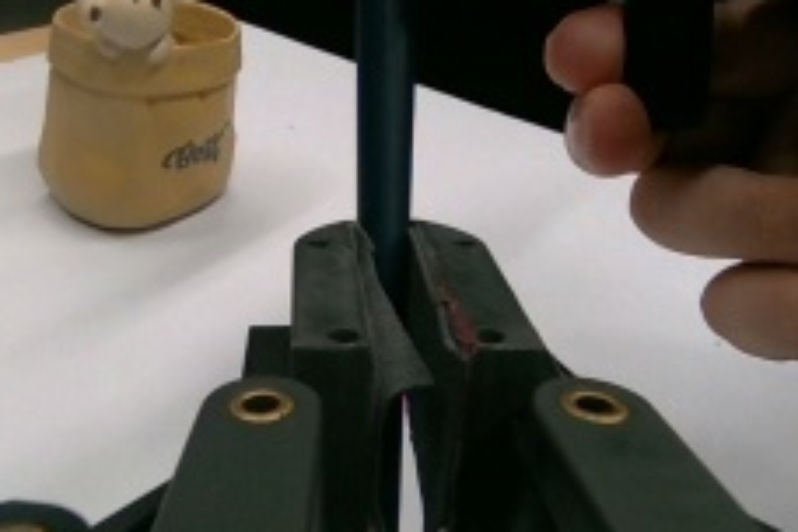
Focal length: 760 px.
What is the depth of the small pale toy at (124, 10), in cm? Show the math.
Physical span ≈ 2.9 cm
Edge pixels: (89, 10), (173, 10)
Span in pixels = 173 - 89 = 84 px
Distance from the camera = focal length * physical span / span in pixels = 760 * 2.9 / 84 = 26.2 cm
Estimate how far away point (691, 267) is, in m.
0.347
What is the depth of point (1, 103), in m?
0.413
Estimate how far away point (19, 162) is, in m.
0.358
